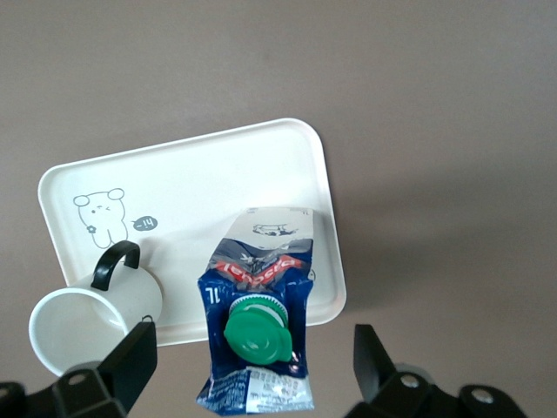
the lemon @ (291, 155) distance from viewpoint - no lemon in this image
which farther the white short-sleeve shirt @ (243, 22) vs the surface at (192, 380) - not in this picture
